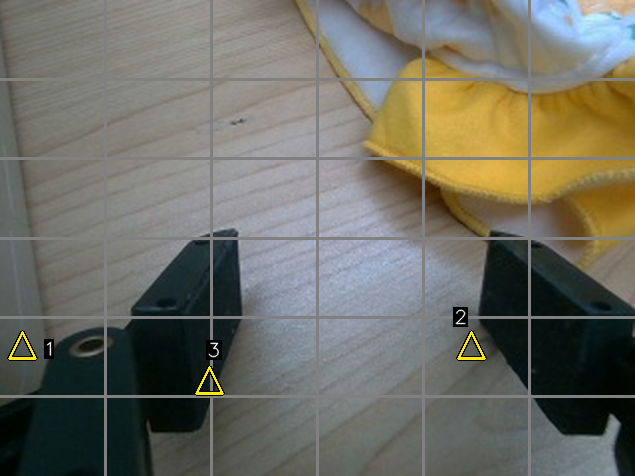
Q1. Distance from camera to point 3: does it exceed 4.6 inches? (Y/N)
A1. N

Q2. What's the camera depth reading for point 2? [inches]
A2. 4.1 inches

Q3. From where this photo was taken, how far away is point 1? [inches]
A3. 3.5 inches

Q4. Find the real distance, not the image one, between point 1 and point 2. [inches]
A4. 3.9 inches

